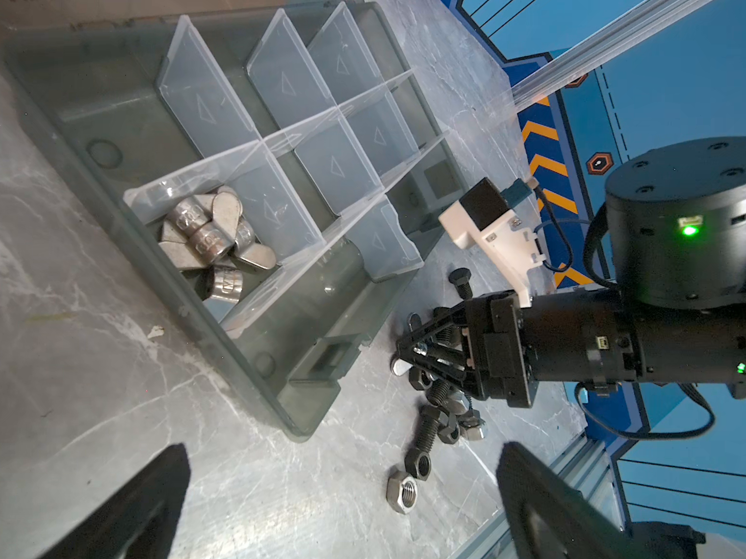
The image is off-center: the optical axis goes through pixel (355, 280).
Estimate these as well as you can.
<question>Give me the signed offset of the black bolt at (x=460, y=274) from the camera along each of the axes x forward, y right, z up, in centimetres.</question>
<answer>(37.4, 13.4, 0.4)</answer>
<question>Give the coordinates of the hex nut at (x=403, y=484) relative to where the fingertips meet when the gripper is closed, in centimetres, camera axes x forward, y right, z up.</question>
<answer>(15.7, 4.6, -9.9)</answer>
